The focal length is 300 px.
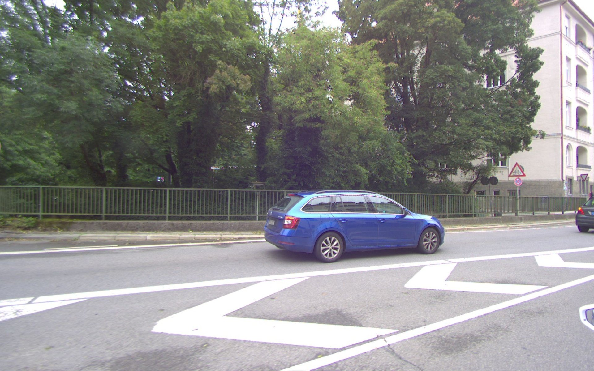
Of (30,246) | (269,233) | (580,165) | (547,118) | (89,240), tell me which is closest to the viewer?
(269,233)

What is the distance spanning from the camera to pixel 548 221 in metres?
15.8

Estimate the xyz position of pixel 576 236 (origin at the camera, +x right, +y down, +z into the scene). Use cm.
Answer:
(925, 158, 1016)

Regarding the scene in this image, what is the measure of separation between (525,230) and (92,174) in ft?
64.6

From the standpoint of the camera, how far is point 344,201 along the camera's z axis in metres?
6.81

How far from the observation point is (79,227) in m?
9.06

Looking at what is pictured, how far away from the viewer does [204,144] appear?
50.4 feet

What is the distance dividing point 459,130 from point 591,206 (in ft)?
22.1

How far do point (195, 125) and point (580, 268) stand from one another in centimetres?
1403

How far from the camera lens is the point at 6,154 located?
3291 centimetres

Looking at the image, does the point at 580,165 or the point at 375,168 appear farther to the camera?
the point at 580,165

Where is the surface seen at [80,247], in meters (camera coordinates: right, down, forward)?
(-5.32, 1.39, 7.39)

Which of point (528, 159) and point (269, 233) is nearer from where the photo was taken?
point (269, 233)

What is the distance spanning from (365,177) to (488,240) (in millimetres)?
8794

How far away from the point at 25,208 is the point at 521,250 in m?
16.4

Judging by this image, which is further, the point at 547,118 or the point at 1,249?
the point at 547,118

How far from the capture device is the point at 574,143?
30285 mm

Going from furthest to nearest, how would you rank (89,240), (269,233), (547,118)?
(547,118), (89,240), (269,233)

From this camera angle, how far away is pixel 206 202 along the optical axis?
15829mm

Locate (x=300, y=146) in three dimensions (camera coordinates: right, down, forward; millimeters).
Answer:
(68, -2044, 15777)

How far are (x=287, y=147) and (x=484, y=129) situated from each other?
35.9 feet

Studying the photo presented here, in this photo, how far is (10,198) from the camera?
11.0m

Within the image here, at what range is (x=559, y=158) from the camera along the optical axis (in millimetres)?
27391
